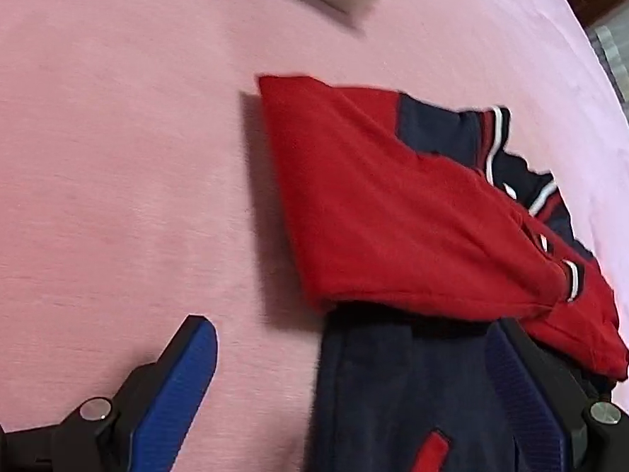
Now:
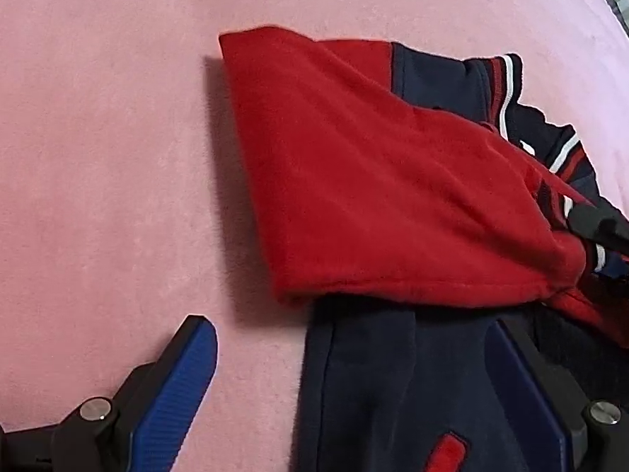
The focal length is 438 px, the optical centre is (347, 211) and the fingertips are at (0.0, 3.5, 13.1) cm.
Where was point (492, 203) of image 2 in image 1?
[490, 234]
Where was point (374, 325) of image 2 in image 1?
[379, 334]
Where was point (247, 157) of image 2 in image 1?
[284, 186]
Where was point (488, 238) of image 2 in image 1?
[488, 262]
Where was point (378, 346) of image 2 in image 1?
[380, 352]
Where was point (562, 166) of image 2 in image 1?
[540, 209]
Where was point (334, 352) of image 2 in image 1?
[345, 354]
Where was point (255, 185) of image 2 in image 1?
[290, 210]
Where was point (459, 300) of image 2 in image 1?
[461, 313]
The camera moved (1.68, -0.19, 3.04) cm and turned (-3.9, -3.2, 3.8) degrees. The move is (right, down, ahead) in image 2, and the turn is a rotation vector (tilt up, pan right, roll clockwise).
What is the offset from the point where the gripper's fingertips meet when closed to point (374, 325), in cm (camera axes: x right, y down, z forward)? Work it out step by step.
Same point in image 1: (379, 334)
Lens distortion: small
Without the rotation = (379, 334) rotated by (3.9, 3.2, -3.8) degrees = (410, 300)
Parallax in x = 410 - 374 = 36 px
Pixels from centre = 410 - 347 = 63 px
Depth = (focal length × move right - pixels from centre × move ahead) / parallax = (438 × 1.68 - 63 × 3.04) / 36 = (735.84 - 191.52) / 36 = 544.32 / 36 = 15.1 cm
Right of the camera = (x - centre x) × depth / focal length = (374 - 347) × 15.1 / 438 = 0.9 cm
Down from the camera = (y - centre y) × depth / focal length = (325 - 211) × 15.1 / 438 = 3.9 cm
From the fingertips = (right, down, depth) - fingertips = (0.9, 3.9, 15.1) - (0.0, 3.5, 13.1) = (0.9, 0.4, 2.0) cm
If I closed now, would that point be between the fingertips? no
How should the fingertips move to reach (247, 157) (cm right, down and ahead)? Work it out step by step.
Same point in image 1: (284, 186)
Lens distortion: small
Without the rotation = (284, 186) rotated by (3.9, 3.2, -3.8) degrees = (306, 160)
Parallax in x = 306 - 247 = 59 px
Pixels from centre = 306 - 347 = -41 px
Depth = (focal length × move right - pixels from centre × move ahead) / parallax = (438 × 1.68 - (-41) × 3.04) / 59 = (735.84 - (-124.64)) / 59 = 860.48 / 59 = 14.6 cm
Right of the camera = (x - centre x) × depth / focal length = (247 - 347) × 14.6 / 438 = -3.3 cm
Down from the camera = (y - centre y) × depth / focal length = (157 - 211) × 14.6 / 438 = -1.8 cm
From the fingertips = (right, down, depth) - fingertips = (-3.3, -1.8, 14.6) - (0.0, 3.5, 13.1) = (-3.3, -5.3, 1.5) cm
If I closed now, would that point be between the fingertips? no
